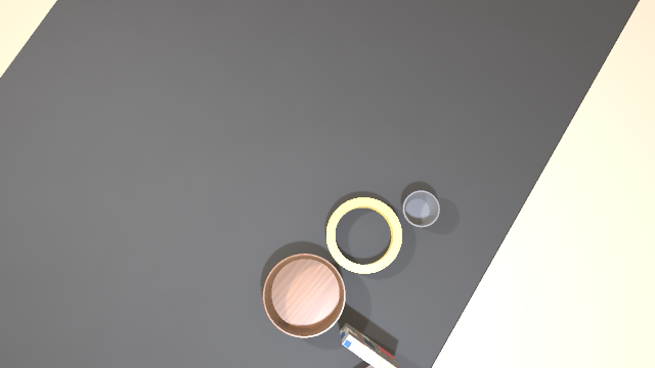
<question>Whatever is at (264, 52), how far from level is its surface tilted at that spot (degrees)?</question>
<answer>0</answer>
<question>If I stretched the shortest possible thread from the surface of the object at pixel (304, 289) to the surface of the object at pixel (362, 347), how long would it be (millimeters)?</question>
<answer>14</answer>
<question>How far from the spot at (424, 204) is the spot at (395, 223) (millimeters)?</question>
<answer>52</answer>
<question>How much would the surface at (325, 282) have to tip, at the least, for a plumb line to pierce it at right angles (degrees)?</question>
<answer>0</answer>
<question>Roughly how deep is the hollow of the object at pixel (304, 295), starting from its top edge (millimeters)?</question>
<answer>37</answer>
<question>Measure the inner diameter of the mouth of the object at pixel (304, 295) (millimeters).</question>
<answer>98</answer>
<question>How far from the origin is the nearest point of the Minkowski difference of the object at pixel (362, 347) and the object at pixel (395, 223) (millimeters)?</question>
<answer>66</answer>
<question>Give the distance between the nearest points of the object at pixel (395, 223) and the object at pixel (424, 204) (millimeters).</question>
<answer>8</answer>
